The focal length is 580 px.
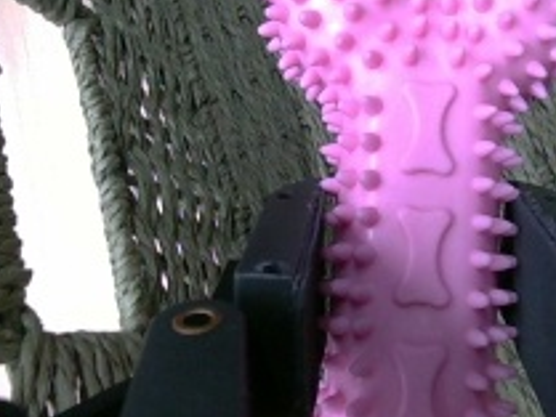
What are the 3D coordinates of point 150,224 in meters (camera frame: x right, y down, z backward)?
(-0.031, 0.004, -0.150)

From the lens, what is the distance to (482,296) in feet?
0.23

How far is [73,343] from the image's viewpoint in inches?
4.01

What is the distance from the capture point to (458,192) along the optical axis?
0.235 feet

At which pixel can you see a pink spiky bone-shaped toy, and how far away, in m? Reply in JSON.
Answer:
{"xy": [418, 131], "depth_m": 0.072}

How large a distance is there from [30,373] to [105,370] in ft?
0.05

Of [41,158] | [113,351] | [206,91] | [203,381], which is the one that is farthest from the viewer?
[41,158]

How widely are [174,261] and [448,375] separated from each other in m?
0.10

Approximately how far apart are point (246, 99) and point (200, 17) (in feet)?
0.14

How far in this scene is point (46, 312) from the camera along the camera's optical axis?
0.792ft

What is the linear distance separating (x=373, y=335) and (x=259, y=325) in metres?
0.01

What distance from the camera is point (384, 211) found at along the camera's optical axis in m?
0.07

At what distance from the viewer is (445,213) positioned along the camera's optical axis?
0.07 m

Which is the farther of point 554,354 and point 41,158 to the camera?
point 41,158

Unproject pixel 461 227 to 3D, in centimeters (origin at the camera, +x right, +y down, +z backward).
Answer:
(2.3, 0.2, -7.2)

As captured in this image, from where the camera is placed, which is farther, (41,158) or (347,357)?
(41,158)

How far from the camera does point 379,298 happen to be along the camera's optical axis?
2.92 inches

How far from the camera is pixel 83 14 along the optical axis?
0.16 metres
